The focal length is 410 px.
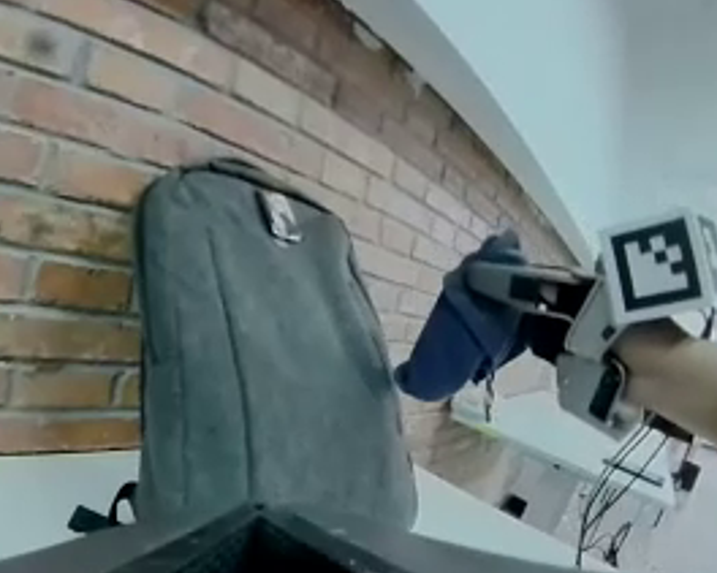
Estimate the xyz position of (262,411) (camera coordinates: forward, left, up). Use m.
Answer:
(0.270, 0.064, -0.087)

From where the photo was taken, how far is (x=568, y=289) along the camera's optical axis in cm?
30.2

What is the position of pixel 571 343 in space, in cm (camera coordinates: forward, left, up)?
(29.1, -15.4, -3.9)

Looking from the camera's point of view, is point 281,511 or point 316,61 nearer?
point 281,511

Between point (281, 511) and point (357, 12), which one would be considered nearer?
point (281, 511)

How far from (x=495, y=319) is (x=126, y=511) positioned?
0.367m

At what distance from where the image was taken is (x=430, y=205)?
0.877m

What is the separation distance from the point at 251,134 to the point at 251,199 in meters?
0.120

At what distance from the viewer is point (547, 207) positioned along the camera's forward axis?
1.283 metres

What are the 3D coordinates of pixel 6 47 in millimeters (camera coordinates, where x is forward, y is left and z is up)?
(263, 312, 237)

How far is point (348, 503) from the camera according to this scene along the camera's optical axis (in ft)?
1.002

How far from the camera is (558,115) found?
3.418 feet

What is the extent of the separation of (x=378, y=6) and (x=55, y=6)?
0.416m

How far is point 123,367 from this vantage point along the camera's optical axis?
0.413 m

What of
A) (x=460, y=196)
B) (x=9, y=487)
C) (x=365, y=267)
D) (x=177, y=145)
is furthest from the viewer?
(x=460, y=196)

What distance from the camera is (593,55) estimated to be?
1.367 m

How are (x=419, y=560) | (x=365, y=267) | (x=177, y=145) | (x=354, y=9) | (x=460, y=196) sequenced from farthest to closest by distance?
(x=460, y=196), (x=365, y=267), (x=354, y=9), (x=177, y=145), (x=419, y=560)

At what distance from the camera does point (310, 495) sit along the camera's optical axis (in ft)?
0.901

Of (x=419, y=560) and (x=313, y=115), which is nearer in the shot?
(x=419, y=560)

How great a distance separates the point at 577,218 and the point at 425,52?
95.7 centimetres

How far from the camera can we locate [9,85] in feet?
0.896

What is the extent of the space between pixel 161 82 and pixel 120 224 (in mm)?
169

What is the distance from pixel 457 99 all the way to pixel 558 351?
583 millimetres
